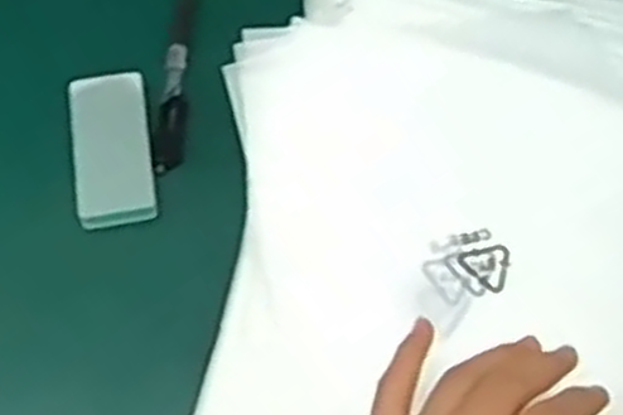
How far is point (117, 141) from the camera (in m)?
0.565
